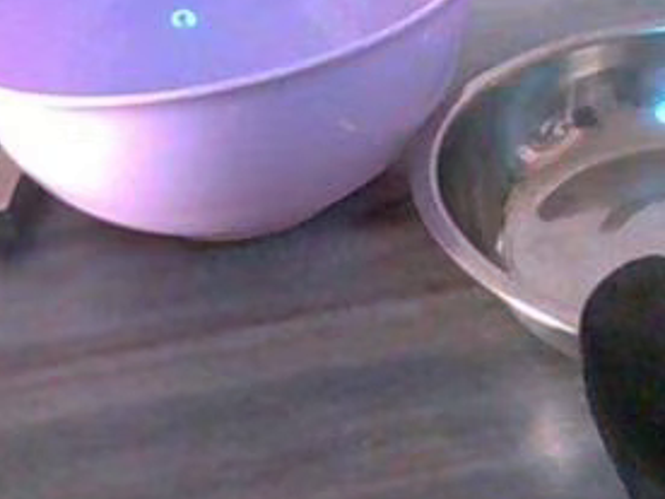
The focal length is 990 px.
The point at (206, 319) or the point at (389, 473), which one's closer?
the point at (389, 473)
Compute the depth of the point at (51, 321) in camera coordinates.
approximately 9.6 in
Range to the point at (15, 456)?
approximately 8.2 in
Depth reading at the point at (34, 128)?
approximately 8.4 in
